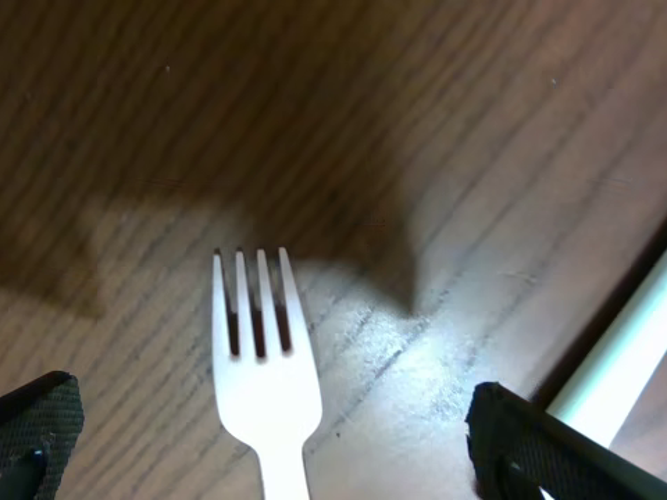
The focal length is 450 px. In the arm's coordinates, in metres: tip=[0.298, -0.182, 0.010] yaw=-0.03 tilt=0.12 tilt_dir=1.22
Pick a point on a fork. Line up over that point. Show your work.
Fork: at (264, 384)
Going straight down, the gripper lands at: (267, 357)
Error right in the picture ≈ -0.001 m
Error up in the picture ≈ -0.008 m
Picture right, in the arm's axes = (cos(yaw), sin(yaw)) = (cos(-0.03), sin(-0.03)) = (1.000, -0.030)
Picture up, in the arm's axes = (-sin(yaw), cos(yaw)) = (0.030, 1.000)
Move = error right * picture right + error up * picture up = -0.001 * (1.000, -0.030) + (-0.008) * (0.030, 1.000) = (-0.001, -0.008) m
Target = tip + move = (0.298, -0.182) + (-0.001, -0.008) = (0.297, -0.190) m
Distance to move = sqrt((-0.001)^2 + (-0.008)^2) = 0.008 m
Lined up before the move (within 0.02 m)? 0.008 < 0.02, so yes
